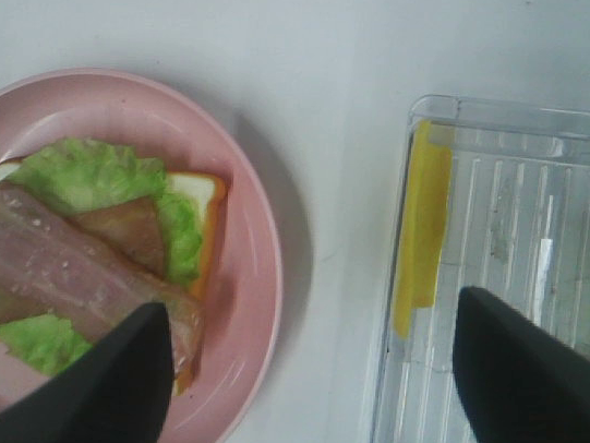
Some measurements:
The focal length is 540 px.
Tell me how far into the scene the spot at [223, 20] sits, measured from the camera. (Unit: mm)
It's roughly 295 mm from the lens.
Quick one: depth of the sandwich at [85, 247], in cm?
Roughly 26.9 cm.
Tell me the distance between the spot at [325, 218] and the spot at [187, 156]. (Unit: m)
Straight line: 0.081 m.
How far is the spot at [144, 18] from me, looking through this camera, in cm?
Its depth is about 30.1 cm.
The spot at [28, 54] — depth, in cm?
Approximately 31.0 cm.
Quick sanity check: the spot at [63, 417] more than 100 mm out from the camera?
No
